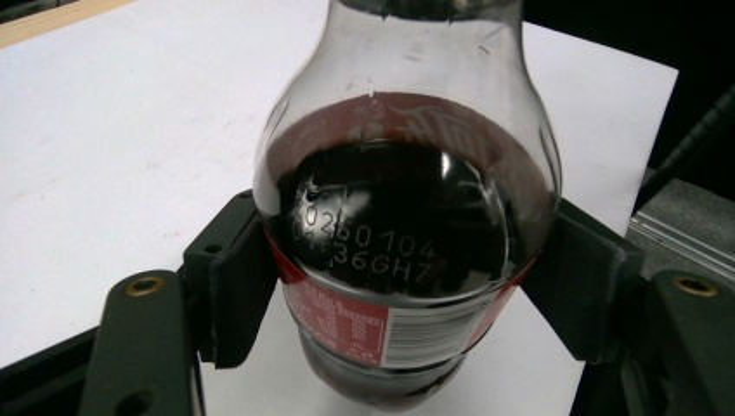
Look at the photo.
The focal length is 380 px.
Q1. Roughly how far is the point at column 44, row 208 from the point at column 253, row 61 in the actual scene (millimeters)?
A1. 198 mm

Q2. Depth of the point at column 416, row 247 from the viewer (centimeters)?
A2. 7 cm

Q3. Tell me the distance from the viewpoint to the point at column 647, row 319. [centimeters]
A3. 7 cm

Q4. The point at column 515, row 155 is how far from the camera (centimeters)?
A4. 7 cm

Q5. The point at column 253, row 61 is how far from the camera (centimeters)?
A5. 34 cm

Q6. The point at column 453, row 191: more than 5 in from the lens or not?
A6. no

